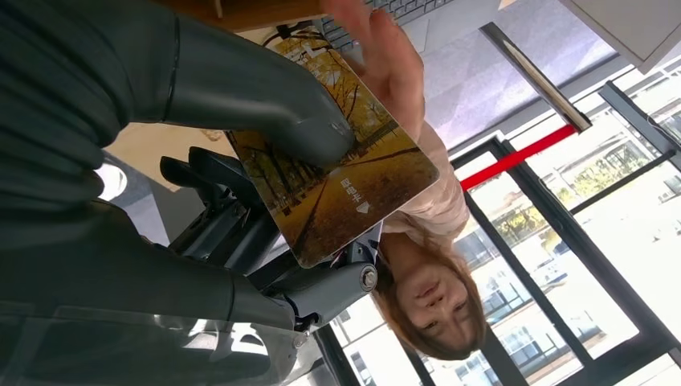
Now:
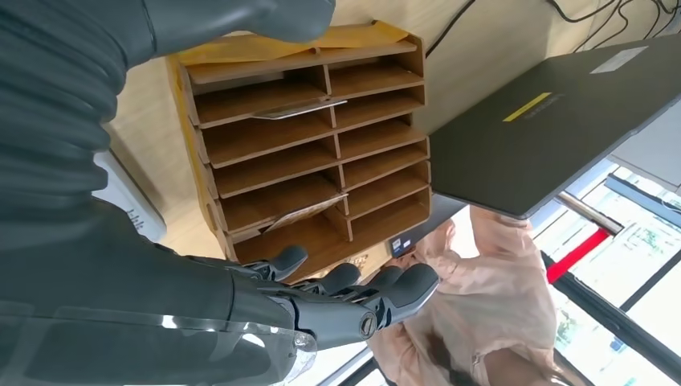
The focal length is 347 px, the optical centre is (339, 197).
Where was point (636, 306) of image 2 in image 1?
[585, 211]
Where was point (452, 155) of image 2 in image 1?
out of view
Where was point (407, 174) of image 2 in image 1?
out of view
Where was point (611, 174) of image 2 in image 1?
[610, 82]
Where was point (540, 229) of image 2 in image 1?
[523, 131]
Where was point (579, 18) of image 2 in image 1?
out of view
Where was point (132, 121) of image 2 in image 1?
out of view
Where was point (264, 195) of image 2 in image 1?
out of view
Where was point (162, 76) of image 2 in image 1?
out of view
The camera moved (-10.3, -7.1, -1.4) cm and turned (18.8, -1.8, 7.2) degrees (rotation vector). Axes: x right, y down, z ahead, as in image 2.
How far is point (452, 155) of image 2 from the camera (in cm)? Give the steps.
In image 1: out of view, so can't triangulate
Estimated depth ≈ 39.0 cm
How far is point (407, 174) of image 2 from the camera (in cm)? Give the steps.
In image 1: out of view, so can't triangulate
Estimated depth ≈ 33.8 cm
